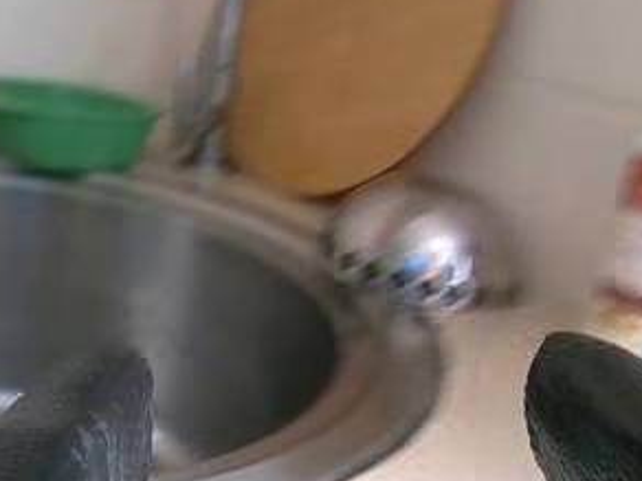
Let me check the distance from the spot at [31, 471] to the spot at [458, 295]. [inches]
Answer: 16.3 in
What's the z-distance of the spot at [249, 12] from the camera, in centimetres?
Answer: 70.8 cm
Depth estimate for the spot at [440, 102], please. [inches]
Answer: 22.3 in
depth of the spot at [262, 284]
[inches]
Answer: 20.0 in
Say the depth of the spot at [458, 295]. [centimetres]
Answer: 46.9 cm
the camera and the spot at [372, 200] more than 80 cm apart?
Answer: nope
